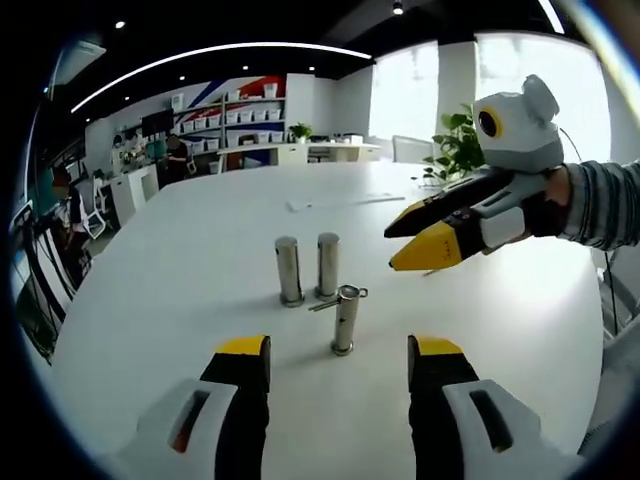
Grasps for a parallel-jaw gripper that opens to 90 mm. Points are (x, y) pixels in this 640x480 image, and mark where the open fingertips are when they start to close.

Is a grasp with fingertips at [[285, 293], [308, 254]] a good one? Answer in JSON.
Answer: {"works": false, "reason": "blocked"}

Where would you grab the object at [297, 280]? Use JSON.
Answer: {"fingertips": [[266, 273], [310, 269]]}

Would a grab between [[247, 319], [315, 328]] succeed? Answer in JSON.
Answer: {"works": false, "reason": "finger_hits_object"}

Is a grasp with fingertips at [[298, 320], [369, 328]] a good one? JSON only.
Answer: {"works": true}

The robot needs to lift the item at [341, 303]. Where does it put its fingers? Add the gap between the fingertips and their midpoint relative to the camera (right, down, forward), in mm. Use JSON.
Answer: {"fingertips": [[334, 357], [336, 295]], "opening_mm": 58, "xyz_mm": [1, 55, 142]}

